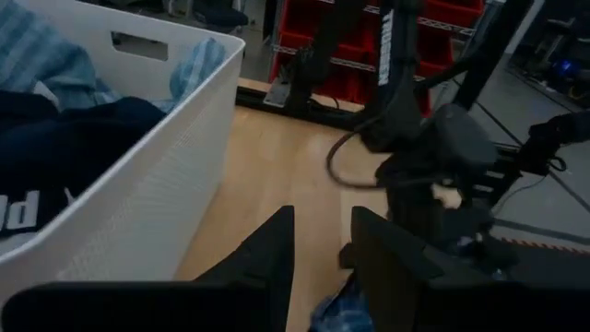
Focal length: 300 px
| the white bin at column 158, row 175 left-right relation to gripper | left |
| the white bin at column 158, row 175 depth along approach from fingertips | 4 in |
